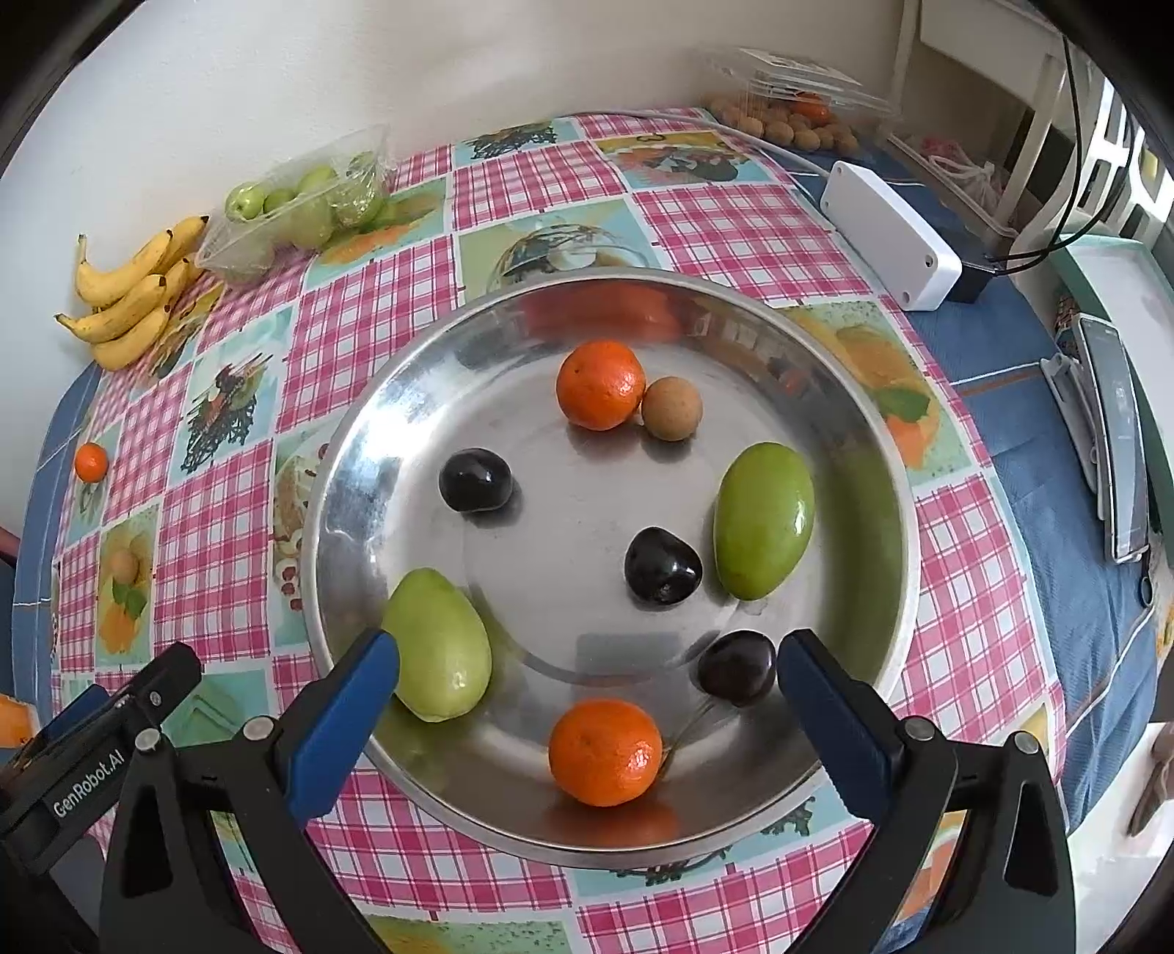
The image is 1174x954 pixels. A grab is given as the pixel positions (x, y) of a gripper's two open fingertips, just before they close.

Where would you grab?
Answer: [[674, 465], [830, 591]]

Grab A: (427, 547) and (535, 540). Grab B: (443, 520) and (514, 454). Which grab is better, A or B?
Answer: B

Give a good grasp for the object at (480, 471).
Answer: [[480, 540], [486, 442]]

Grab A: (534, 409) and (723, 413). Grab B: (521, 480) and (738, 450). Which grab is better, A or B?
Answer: A

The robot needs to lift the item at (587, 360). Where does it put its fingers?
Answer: [[589, 473], [656, 357]]

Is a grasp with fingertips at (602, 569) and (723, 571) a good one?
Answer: No

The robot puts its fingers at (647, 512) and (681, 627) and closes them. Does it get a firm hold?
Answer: Yes

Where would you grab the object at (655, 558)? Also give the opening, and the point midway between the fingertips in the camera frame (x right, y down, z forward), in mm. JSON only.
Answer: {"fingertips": [[662, 512], [663, 630]], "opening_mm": 45, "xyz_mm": [29, 25, 164]}

